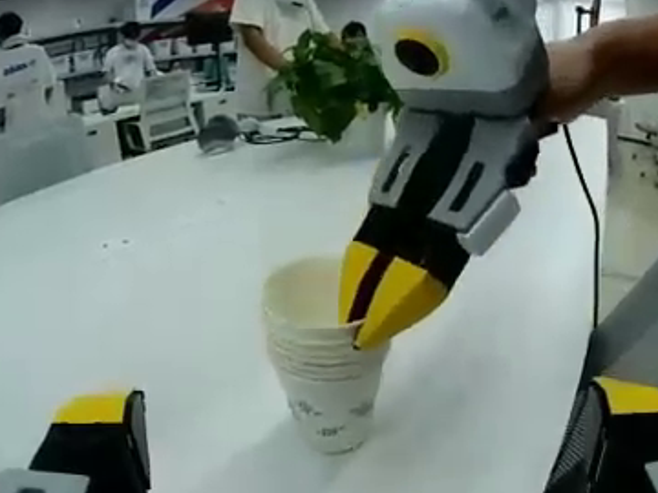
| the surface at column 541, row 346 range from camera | 30.5 cm |
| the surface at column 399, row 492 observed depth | 20.8 cm |
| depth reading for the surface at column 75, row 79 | 389.0 cm |
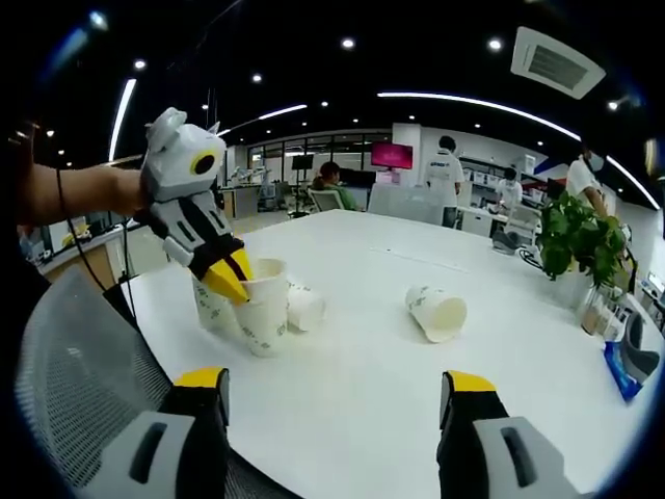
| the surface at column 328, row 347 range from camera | 27.6 cm |
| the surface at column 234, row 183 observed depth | 479.1 cm |
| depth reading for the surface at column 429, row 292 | 29.5 cm |
